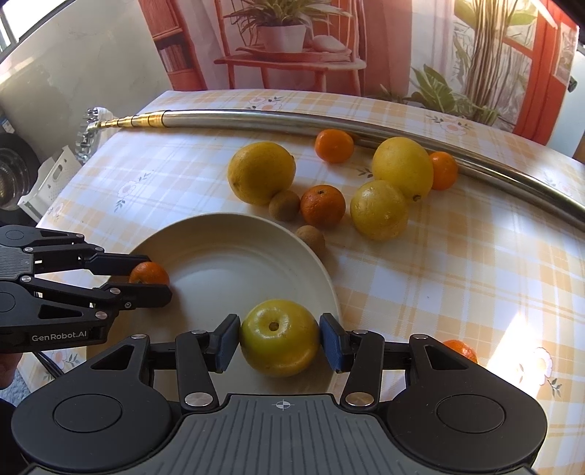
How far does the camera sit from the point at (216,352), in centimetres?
Depth: 9.1 centimetres.
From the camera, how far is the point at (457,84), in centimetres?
The depth is 42.9 centimetres.
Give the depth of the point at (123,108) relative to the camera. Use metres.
0.992 metres.
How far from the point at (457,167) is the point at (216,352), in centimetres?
The distance is about 25.2 centimetres.
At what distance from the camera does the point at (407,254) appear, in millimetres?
Its depth is about 202 millimetres.
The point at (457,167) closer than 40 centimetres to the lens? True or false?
true
